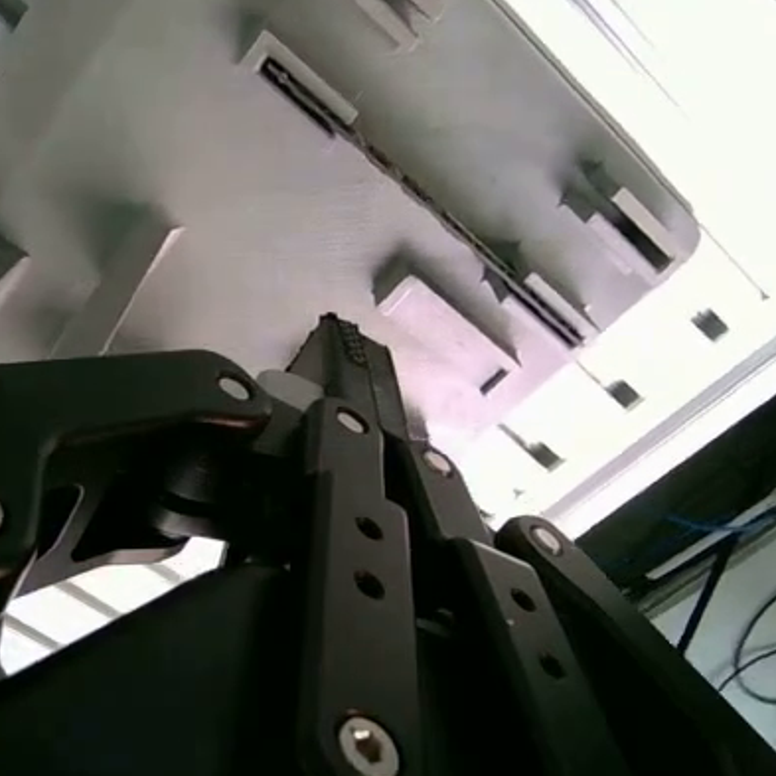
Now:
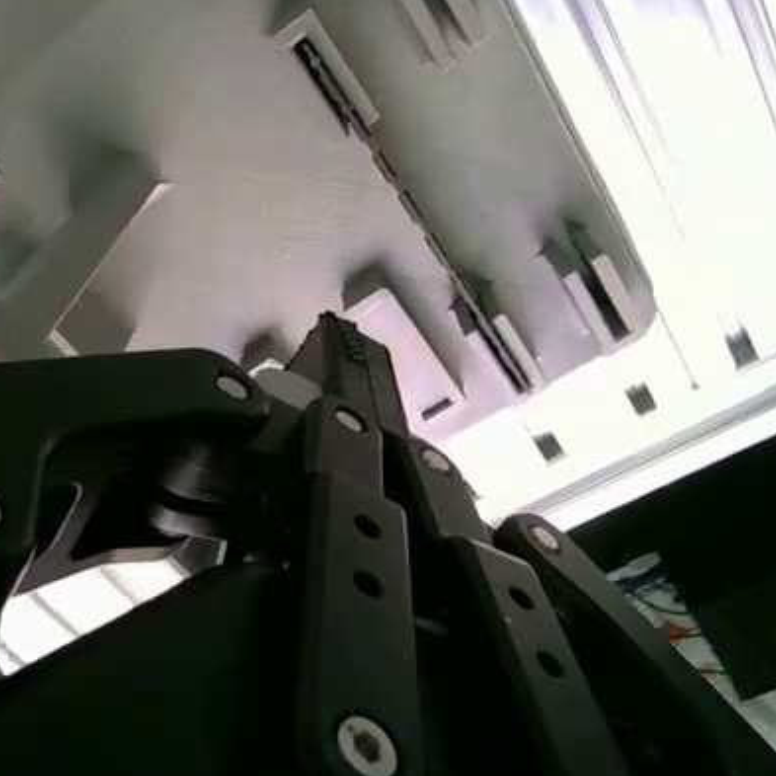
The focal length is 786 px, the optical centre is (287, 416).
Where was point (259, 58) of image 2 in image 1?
[235, 87]
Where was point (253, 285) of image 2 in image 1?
[285, 302]
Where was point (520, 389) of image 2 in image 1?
[571, 344]
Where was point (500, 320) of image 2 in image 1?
[532, 280]
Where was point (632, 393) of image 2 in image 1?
[699, 320]
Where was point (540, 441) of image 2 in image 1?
[612, 390]
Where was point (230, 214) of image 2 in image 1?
[245, 241]
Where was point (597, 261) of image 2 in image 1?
[617, 197]
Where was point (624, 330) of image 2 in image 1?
[666, 260]
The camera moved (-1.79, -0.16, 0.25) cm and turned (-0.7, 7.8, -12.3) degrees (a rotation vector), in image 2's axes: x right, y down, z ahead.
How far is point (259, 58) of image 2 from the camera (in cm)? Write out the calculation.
In image 1: (235, 87)
Lens distortion: small
Without the rotation = (235, 87) rotated by (0.7, -7.8, 12.3) degrees = (200, 56)
Disparity in x = 200 - 259 = -59 px
Pixels from centre = 200 - 287 = -87 px
Depth = (focal length * move right - pixels from centre * move ahead) / disparity = (786 * (-1.79) - (-87) * 0.25) / (-59) = (-1406.94 - (-21.75)) / (-59) = -1385.19 / (-59) = 23.5 cm
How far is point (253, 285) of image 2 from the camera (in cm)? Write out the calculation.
In image 1: (285, 302)
Lens distortion: small
Without the rotation = (285, 302) rotated by (0.7, -7.8, 12.3) degrees = (204, 282)
Disparity in x = 204 - 253 = -49 px
Pixels from centre = 204 - 287 = -83 px
Depth = (focal length * move right - pixels from centre * move ahead) / disparity = (786 * (-1.79) - (-83) * 0.25) / (-49) = (-1406.94 - (-20.75)) / (-49) = -1386.19 / (-49) = 28.3 cm
